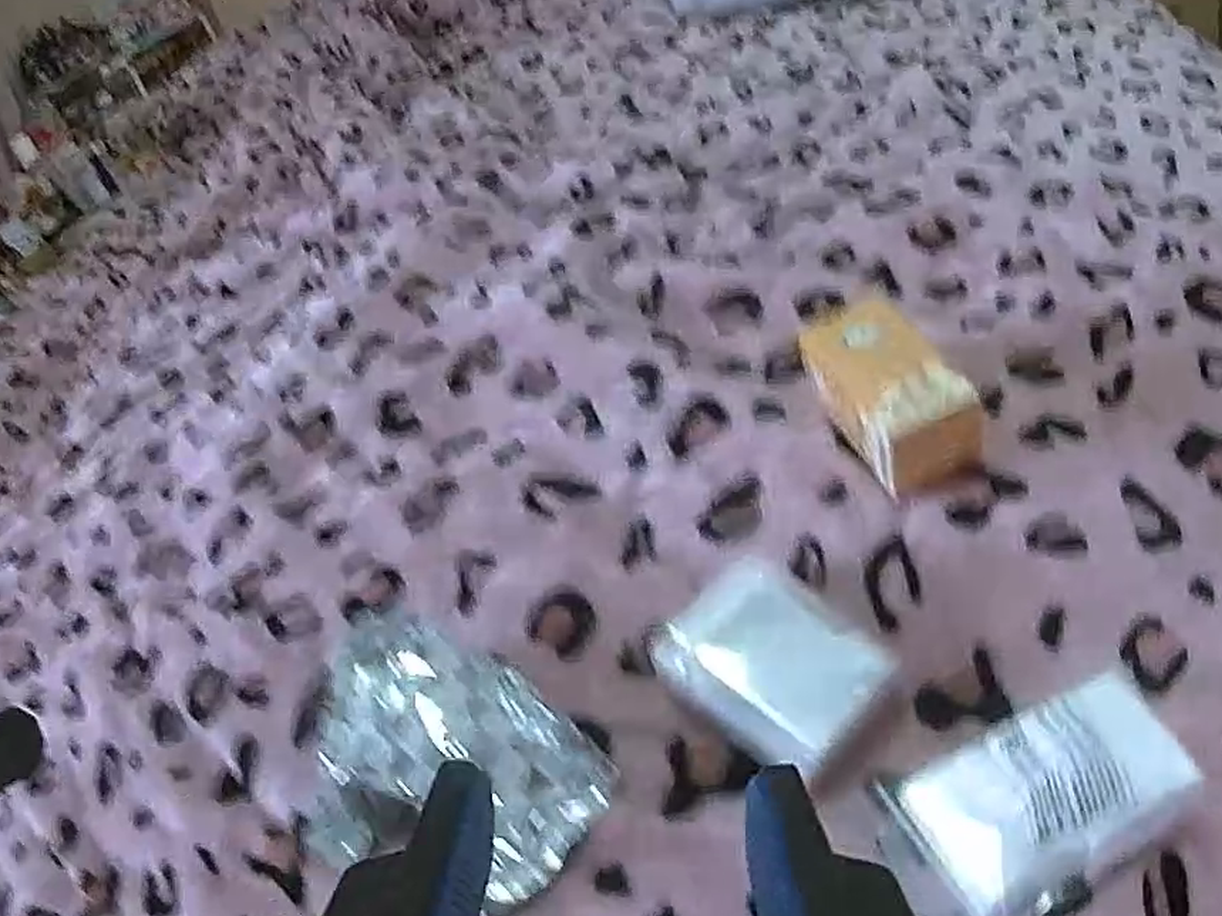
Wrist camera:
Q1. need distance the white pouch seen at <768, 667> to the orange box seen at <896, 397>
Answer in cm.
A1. 12.6 centimeters.

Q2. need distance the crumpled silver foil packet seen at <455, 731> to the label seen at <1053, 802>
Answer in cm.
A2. 22.3 centimeters.

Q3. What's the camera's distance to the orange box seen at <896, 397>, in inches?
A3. 13.7 inches.

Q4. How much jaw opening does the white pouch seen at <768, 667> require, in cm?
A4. 8.2 centimeters.

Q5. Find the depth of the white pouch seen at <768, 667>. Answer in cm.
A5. 32.0 centimeters.

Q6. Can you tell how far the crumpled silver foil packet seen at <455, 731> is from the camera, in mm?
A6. 337 millimeters.

